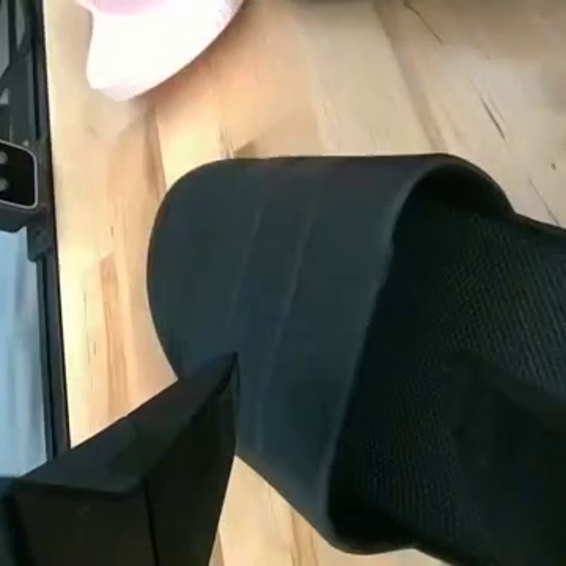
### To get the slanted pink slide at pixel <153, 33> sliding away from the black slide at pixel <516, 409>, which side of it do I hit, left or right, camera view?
Right

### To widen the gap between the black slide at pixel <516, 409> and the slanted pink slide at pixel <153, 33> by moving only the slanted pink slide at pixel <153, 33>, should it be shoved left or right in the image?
Left

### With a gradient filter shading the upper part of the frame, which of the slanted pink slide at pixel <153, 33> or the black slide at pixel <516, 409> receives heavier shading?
The slanted pink slide

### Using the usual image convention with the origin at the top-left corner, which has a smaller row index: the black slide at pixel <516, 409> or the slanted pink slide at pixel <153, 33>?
The slanted pink slide

